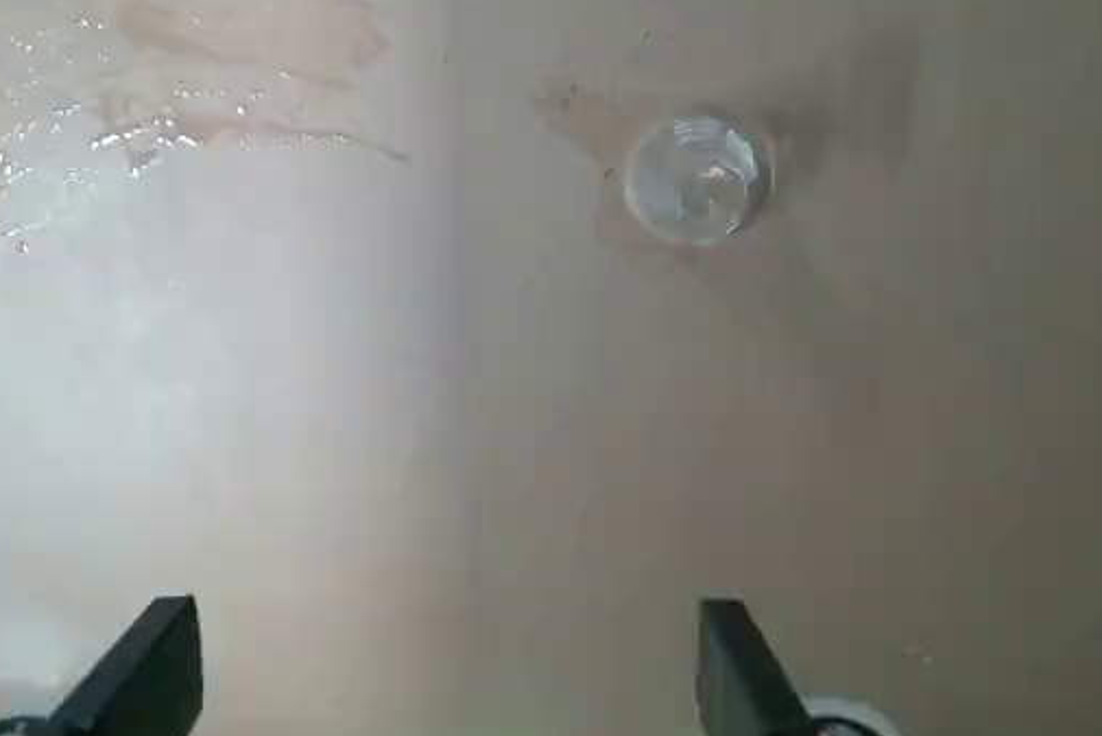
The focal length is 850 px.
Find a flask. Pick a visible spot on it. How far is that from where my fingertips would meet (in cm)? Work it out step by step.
Where the fingertips would meet: at (456, 607), depth: about 15.6 cm
Flask: at (701, 180), depth: about 55.5 cm
Forward = object depth - fingertip depth = 55.5 - 15.6 = 39.9 cm
Right of the fingertips: about 13.9 cm
Down from the fingertips: about -14.1 cm
Distance = sqrt(forward^2 + right^2 + down^2) = sqrt(39.9^2 + 13.9^2 + (-14.1)^2) = 44.5 cm
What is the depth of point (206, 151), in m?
0.598
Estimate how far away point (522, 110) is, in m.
0.563
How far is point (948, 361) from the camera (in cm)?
55.9
